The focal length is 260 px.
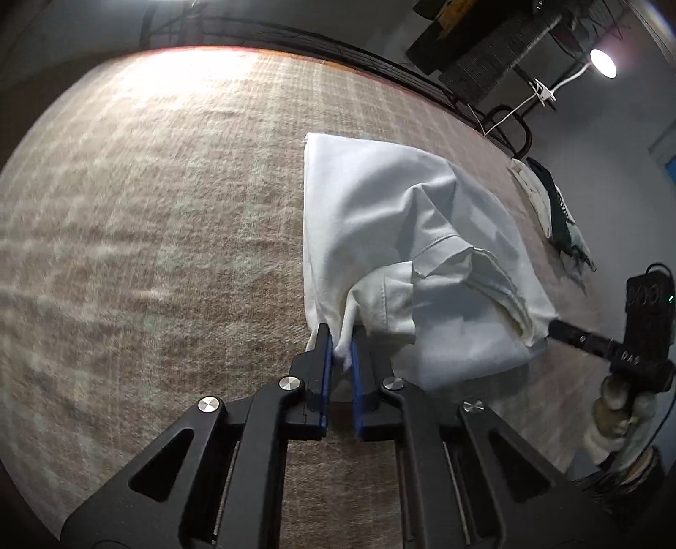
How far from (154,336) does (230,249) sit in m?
0.069

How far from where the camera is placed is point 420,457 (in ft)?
0.154

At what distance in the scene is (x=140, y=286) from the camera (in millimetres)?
115

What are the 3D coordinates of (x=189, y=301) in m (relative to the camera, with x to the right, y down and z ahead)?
(-0.082, 0.018, 0.124)

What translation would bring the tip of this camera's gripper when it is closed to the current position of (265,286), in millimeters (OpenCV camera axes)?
(-42, -25, 15)

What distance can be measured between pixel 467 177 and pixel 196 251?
0.771ft

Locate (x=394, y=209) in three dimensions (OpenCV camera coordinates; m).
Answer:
(0.035, -0.038, 0.160)

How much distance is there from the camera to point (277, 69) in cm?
26.7

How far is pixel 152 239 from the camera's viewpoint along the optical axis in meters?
0.129

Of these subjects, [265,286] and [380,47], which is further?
[380,47]

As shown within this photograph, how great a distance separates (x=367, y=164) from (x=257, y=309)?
11.9cm

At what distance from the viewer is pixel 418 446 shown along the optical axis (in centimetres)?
5.0

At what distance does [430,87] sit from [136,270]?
3.750 ft

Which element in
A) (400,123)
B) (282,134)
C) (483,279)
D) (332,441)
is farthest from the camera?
(400,123)

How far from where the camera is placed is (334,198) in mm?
152

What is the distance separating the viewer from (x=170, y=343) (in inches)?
4.37

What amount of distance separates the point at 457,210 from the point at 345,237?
0.114 meters

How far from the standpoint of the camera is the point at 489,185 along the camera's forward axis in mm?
327

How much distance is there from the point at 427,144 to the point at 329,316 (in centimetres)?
28.0

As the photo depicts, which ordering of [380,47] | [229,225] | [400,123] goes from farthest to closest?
1. [380,47]
2. [400,123]
3. [229,225]

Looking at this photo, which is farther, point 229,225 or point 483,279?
point 483,279

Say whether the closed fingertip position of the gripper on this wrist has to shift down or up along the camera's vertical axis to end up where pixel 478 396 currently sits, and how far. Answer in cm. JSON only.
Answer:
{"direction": "down", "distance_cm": 6.6}

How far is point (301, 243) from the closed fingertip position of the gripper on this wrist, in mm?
66

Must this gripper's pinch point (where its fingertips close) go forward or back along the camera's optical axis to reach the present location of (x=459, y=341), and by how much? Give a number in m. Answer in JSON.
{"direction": "forward", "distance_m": 0.027}

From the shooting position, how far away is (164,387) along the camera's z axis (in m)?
0.100

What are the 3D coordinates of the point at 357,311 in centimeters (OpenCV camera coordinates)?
(0.9, 2.1, 12.5)
